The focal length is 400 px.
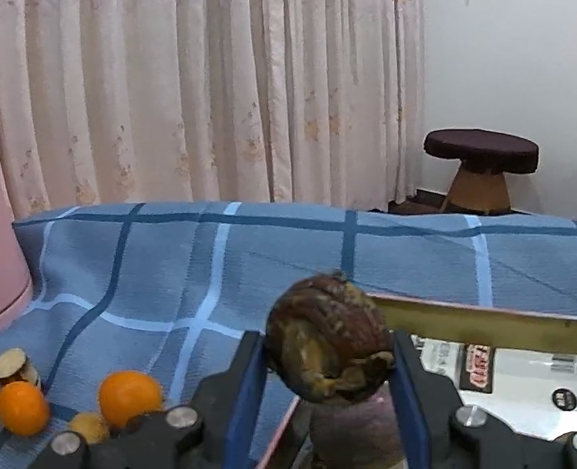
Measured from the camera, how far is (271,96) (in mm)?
1428

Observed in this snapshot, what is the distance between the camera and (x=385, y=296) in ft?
0.790

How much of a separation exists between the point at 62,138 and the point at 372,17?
1.646 m

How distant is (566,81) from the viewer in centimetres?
174.2

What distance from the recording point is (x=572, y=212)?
1986mm

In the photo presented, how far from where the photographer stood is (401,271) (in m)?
0.290

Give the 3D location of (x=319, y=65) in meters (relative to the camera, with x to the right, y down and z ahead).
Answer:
(0.125, -0.738, 1.617)

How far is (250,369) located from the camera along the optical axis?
0.099 metres

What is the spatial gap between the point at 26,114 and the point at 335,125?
4.438 ft

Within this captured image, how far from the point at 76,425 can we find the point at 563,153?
8.313ft

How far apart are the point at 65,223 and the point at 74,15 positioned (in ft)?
2.659

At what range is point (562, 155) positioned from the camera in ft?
6.322

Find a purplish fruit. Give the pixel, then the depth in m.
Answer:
[353, 436], 0.154 m

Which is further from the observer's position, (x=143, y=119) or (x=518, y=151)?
(x=518, y=151)

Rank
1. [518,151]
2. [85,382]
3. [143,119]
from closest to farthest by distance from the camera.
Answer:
1. [85,382]
2. [143,119]
3. [518,151]

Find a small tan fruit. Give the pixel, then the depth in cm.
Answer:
(89, 426), 18.1 cm

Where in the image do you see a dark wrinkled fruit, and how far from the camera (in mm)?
(328,337), 100 mm

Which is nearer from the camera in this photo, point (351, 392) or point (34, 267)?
point (351, 392)

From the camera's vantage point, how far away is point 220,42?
125.5 cm

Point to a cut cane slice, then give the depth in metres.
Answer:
[10, 363], 0.215 metres

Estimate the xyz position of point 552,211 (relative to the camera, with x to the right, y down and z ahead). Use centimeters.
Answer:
(163.8, -15.3, 207.8)
